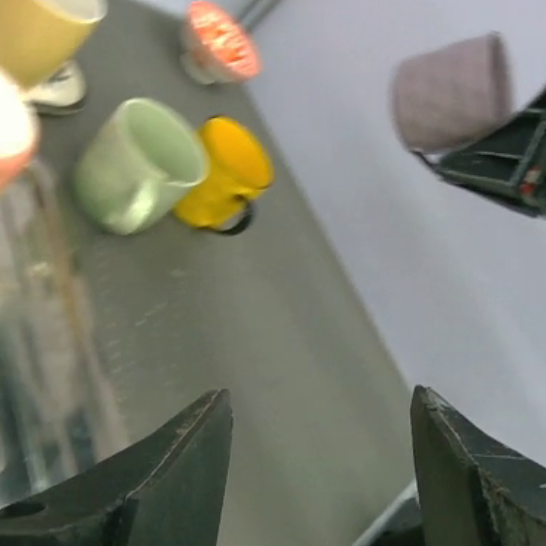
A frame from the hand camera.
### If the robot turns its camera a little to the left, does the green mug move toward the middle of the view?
Yes

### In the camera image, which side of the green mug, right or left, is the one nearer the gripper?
Right

